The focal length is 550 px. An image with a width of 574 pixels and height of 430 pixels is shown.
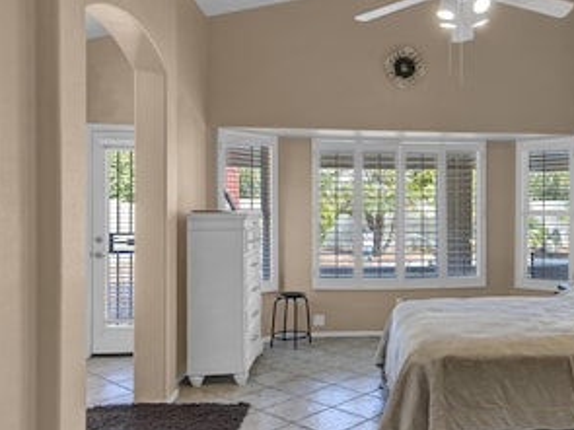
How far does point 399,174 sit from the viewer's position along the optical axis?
232 inches

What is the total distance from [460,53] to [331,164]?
1.77 metres

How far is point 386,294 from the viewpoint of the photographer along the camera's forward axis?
5892 millimetres

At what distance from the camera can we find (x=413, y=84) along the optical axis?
5218 millimetres

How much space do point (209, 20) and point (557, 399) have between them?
439 centimetres

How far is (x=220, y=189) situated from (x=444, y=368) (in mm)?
3200

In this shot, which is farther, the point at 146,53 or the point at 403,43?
the point at 403,43

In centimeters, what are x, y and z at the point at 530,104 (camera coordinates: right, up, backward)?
(238, 110, -505)

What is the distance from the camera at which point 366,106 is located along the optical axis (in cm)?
526

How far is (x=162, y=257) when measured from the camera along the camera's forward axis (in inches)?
165

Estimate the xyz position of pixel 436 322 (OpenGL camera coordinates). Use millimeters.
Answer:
(917, -650, -3225)

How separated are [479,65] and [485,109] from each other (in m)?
0.44

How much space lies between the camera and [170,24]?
413cm

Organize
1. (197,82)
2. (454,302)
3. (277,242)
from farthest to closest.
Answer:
(277,242), (197,82), (454,302)

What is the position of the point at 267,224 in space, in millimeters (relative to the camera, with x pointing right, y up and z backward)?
(-141, -104, -5947)

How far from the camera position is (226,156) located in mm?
5559

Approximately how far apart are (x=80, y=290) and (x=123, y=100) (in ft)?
10.1

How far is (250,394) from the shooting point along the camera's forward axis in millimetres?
4270

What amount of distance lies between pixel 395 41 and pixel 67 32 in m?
3.31

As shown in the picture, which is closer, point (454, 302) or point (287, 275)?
point (454, 302)

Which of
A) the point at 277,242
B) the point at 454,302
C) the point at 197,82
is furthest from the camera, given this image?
the point at 277,242

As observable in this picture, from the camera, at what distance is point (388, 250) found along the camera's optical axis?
594cm

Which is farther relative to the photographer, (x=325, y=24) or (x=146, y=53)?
(x=325, y=24)
